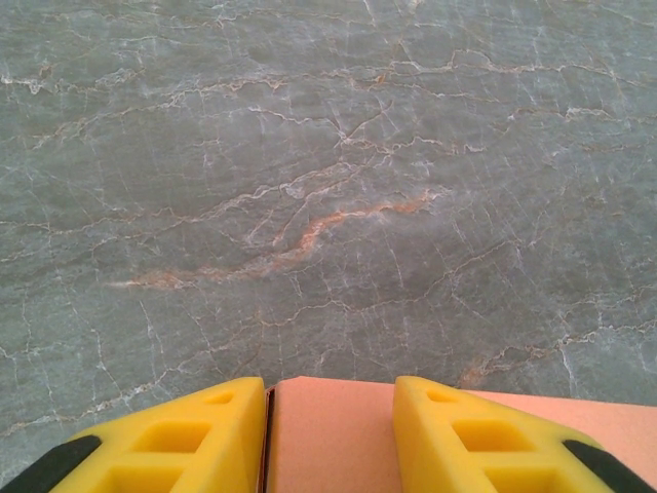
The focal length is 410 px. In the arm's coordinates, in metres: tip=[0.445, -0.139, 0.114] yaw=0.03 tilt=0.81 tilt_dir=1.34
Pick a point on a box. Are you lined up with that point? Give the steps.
Box: pixel (334, 432)
Spot straight below the gripper: (325, 396)
Offset right in the picture ≈ 0.002 m
Offset up in the picture ≈ -0.007 m
Picture right, in the arm's axes = (cos(yaw), sin(yaw)) = (cos(0.03), sin(0.03)) = (1.000, 0.030)
Picture up, in the arm's axes = (-sin(yaw), cos(yaw)) = (-0.030, 1.000)
Move = offset right × picture right + offset up × picture up = 0.002 × (1.000, 0.030) + (-0.007) × (-0.030, 1.000) = (0.002, -0.007) m
New position = tip + move = (0.445, -0.139) + (0.002, -0.007) = (0.447, -0.146) m
Length of the move = √(0.002² + (-0.007)²) = 0.007 m
Lined up (within 0.02 m)? 0.007 < 0.02, so yes
